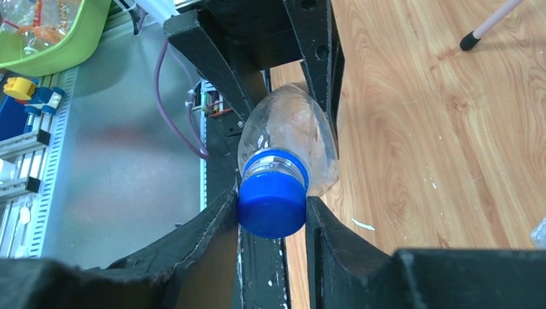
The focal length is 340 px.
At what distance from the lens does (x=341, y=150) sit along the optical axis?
1.639ft

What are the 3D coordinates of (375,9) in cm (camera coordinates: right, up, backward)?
(17.9, 25.1, -58.1)

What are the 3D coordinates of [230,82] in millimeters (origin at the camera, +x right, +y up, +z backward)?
(-25, 43, -202)

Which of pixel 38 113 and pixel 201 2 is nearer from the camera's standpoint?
pixel 201 2

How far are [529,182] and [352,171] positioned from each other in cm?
21.5

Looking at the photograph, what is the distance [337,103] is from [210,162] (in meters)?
0.36

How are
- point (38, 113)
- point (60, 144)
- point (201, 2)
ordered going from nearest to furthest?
point (201, 2) → point (60, 144) → point (38, 113)

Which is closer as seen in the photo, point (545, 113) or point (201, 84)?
point (545, 113)

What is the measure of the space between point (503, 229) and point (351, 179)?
19.3 cm

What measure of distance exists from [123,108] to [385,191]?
54.7 cm

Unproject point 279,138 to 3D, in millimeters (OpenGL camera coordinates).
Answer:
(4, 8, -167)

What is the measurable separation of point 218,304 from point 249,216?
0.04 meters

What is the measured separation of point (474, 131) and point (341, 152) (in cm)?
18.1

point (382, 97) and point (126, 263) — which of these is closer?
point (126, 263)

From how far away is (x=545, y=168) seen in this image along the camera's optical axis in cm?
39.5

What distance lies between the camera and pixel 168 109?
2.160 ft

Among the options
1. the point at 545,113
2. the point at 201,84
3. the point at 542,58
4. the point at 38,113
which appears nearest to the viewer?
the point at 545,113

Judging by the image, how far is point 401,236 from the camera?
423 millimetres

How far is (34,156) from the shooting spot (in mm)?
748

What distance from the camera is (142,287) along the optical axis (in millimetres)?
53

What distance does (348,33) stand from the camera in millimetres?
581

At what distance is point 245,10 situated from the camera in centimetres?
18.1

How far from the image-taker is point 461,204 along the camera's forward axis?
413 millimetres
